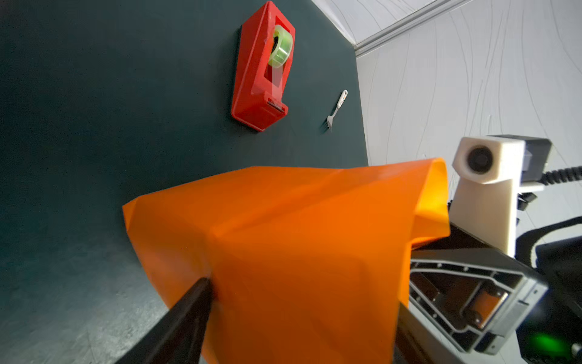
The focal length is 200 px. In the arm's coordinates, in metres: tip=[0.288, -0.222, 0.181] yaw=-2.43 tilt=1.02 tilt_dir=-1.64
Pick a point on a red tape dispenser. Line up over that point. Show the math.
Red tape dispenser: pixel (267, 33)
Where the gripper would land: (154, 253)
Gap right in the image ~ 0.084 m
Gap up in the image ~ 0.257 m
Image right, in the arm's axes = (cos(yaw), sin(yaw)) = (cos(-2.43), sin(-2.43)) = (-0.757, -0.653)
Image up, in the arm's axes = (-sin(yaw), cos(yaw)) = (0.653, -0.757)
Move = gap right * image right + gap up * image up = 0.084 * (-0.757, -0.653) + 0.257 * (0.653, -0.757) = (0.104, -0.249) m
Target = tip + move = (0.288, -0.222) + (0.104, -0.249) = (0.392, -0.471) m
Length of the move = sqrt(0.104**2 + (-0.249)**2) = 0.270 m
Lined up already (within 0.02 m)? 0.270 >= 0.02, so no
